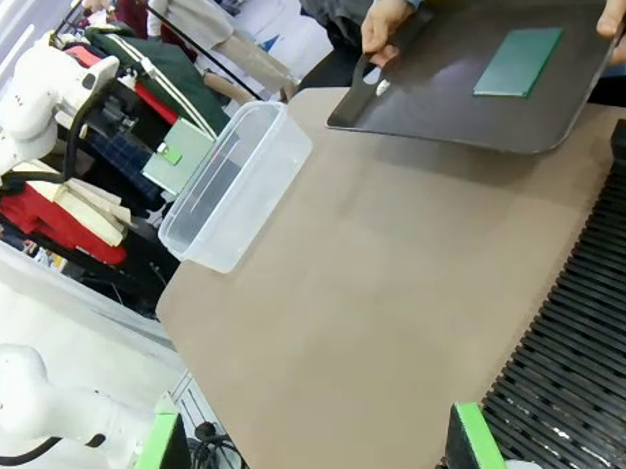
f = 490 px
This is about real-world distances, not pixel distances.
the point at x=38, y=403 ↔ the point at x=4, y=322 distance: 116.1 cm
3D distance between the point at x=334, y=409 and the point at x=70, y=214: 163.9 cm
measured depth of the point at x=436, y=57: 64.1 cm
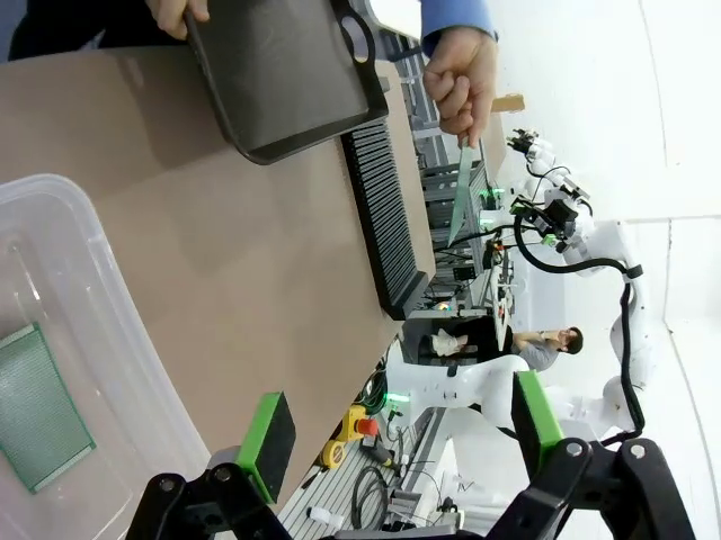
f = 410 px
the point at x=321, y=114 ↔ the point at x=88, y=317 distance: 39.5 cm
3D distance between the point at x=367, y=153 and the point at x=573, y=451: 72.4 cm
measured depth of the point at x=88, y=317: 25.5 cm
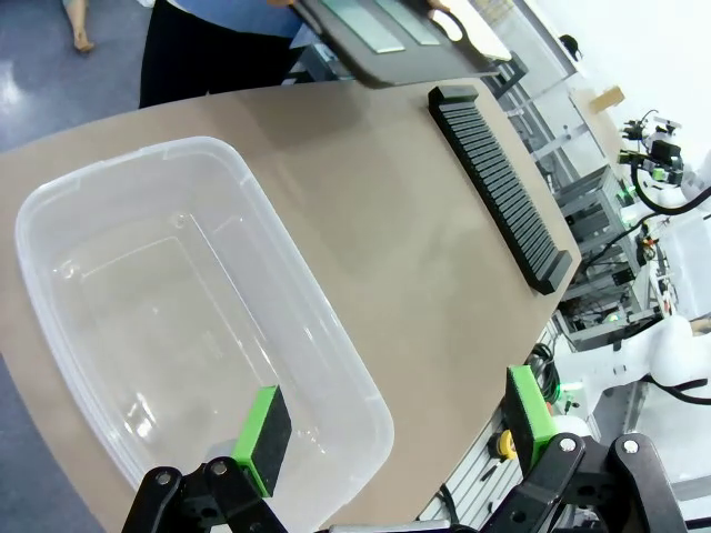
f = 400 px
the point at x=183, y=505 ↔ the point at x=529, y=462 distance: 9.5 cm
3D distance between the point at x=46, y=498 and the point at x=66, y=395: 102.8 cm
measured depth of the point at x=130, y=323: 33.3 cm
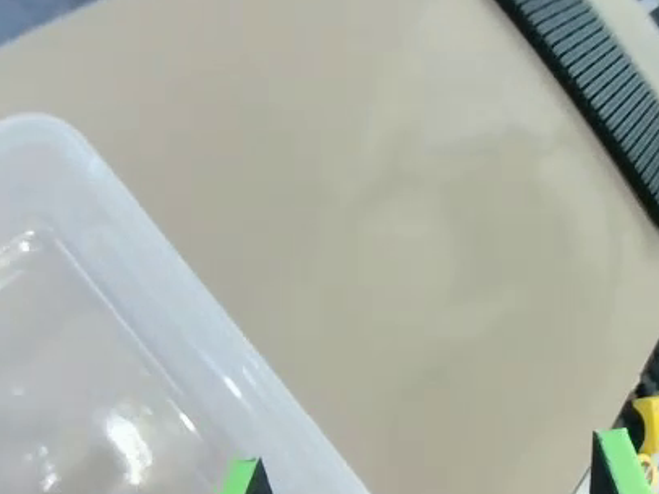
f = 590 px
the point at x=246, y=180 ↔ the point at x=471, y=423 distance: 26.8 cm
3D distance between the point at x=457, y=415 and the point at x=365, y=170: 21.8 cm
measured depth of the point at x=365, y=170: 49.4 cm
